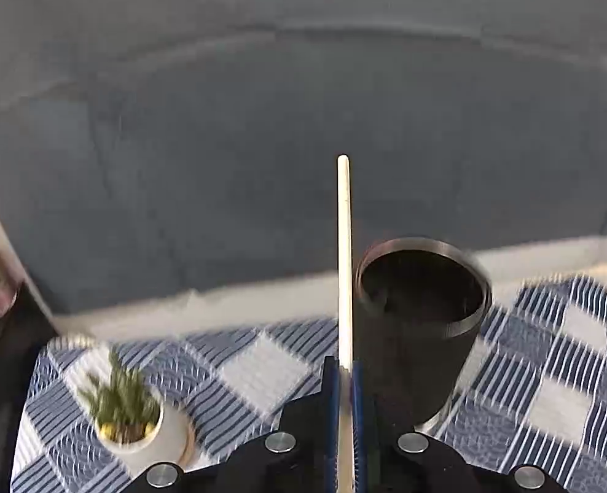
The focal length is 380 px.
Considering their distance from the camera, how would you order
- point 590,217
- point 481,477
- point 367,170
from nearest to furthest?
point 481,477, point 367,170, point 590,217

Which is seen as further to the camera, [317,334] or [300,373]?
[317,334]

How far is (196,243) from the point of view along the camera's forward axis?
43.8cm

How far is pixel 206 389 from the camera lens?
378 mm

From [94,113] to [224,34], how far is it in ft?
0.489

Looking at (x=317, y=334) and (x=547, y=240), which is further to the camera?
(x=547, y=240)

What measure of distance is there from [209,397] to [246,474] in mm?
339

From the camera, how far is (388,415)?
8.6 centimetres

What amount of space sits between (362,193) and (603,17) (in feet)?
1.314

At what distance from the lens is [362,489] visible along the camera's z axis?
0.064 m

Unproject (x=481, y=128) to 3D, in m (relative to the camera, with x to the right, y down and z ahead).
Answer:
(0.202, -0.141, 0.389)

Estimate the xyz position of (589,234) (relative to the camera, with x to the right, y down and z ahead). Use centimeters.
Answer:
(50.1, -3.1, 53.0)

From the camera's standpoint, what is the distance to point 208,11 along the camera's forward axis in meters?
0.284

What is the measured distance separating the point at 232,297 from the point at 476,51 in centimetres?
42.2

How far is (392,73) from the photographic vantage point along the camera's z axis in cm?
34.1

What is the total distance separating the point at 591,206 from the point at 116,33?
2.266 feet

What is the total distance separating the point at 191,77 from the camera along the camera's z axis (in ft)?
1.047

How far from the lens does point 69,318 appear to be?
0.482m

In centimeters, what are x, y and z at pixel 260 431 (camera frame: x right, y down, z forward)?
(-4.5, 18.0, 33.9)

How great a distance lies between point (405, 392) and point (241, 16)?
1.150 ft

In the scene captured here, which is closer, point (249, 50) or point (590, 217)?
point (249, 50)

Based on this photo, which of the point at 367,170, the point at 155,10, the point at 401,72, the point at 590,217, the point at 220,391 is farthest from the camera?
the point at 590,217

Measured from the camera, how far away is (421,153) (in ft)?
1.319
